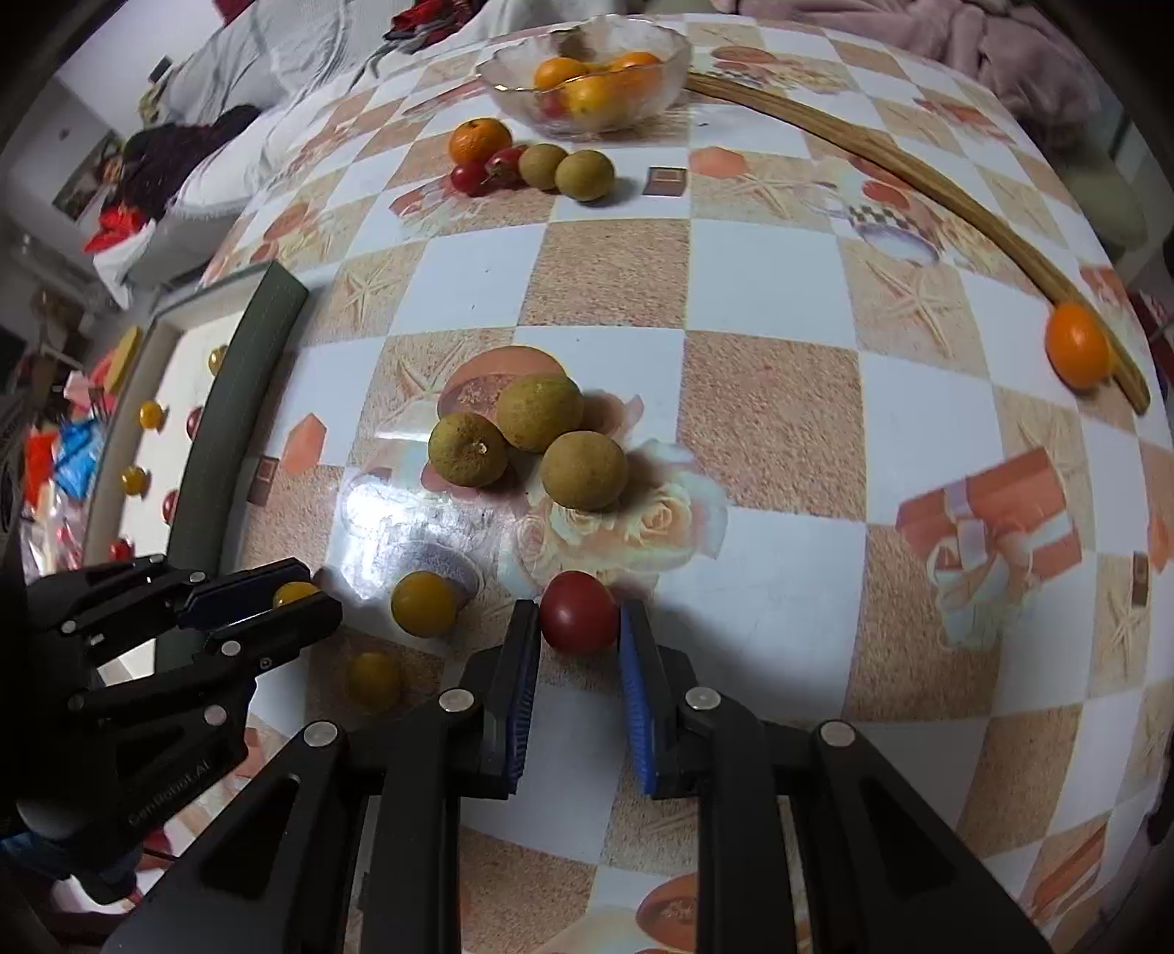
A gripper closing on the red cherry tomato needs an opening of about 0.021 m.
